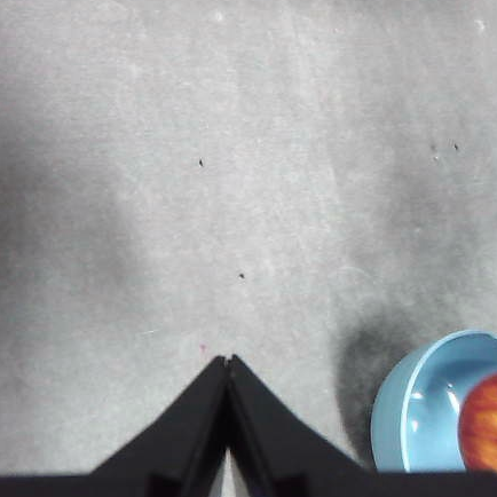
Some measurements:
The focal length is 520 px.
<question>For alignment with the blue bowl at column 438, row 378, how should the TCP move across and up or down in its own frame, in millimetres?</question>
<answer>right 135mm, down 113mm</answer>
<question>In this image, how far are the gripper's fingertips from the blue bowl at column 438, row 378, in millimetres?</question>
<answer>255mm</answer>
